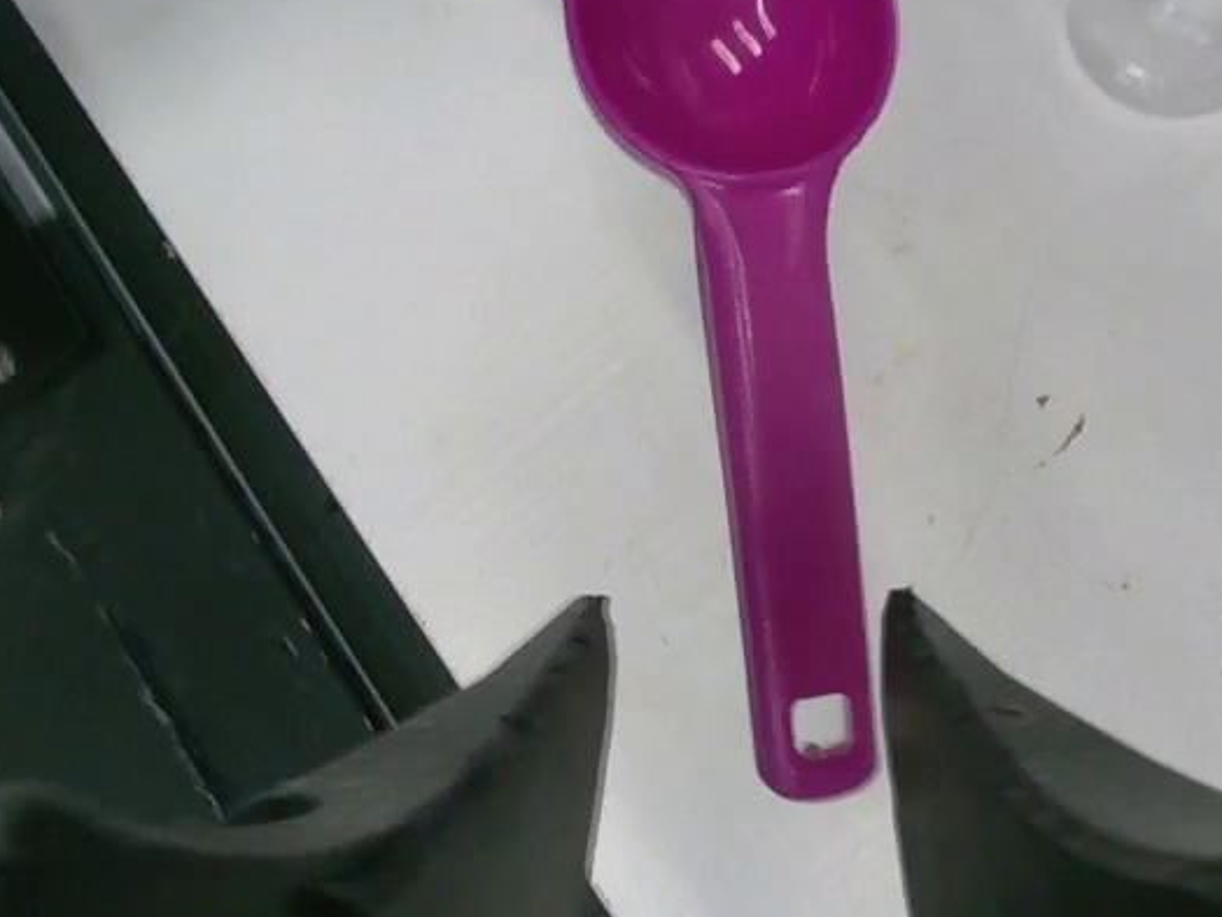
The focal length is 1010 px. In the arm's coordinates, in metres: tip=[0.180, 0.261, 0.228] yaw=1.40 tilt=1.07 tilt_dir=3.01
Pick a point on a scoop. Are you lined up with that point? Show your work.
Scoop: pixel (733, 45)
Spot straight below the gripper: (755, 625)
Offset right in the picture ≈ -0.004 m
Offset up in the picture ≈ 0.098 m
Picture right, in the arm's axes = (cos(yaw), sin(yaw)) = (cos(1.40), sin(1.40)) = (0.170, 0.985)
Picture up, in the arm's axes = (-sin(yaw), cos(yaw)) = (-0.985, 0.170)
Move = offset right · picture right + offset up · picture up = -0.004 · (0.170, 0.985) + 0.098 · (-0.985, 0.170) = (-0.097, 0.013) m
Target = tip + move = (0.180, 0.261) + (-0.097, 0.013) = (0.083, 0.274) m
Length of the move = √((-0.097)² + 0.013²) = 0.098 m
Lined up (within 0.02 m)? 0.098 ≥ 0.02, so no
